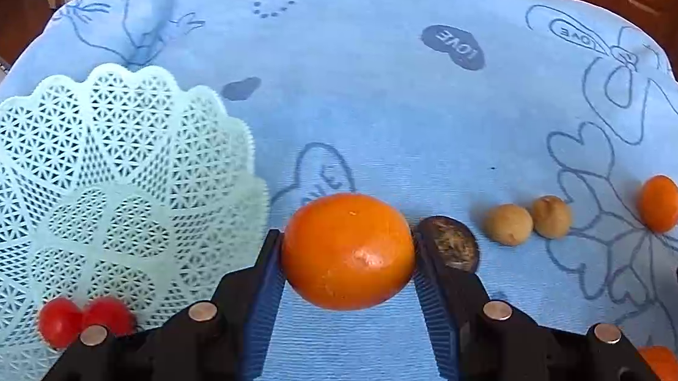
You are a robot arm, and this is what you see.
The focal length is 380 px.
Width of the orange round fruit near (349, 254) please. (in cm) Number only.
3.8
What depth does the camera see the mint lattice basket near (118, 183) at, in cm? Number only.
21.3
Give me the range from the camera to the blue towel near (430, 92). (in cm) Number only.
30.3
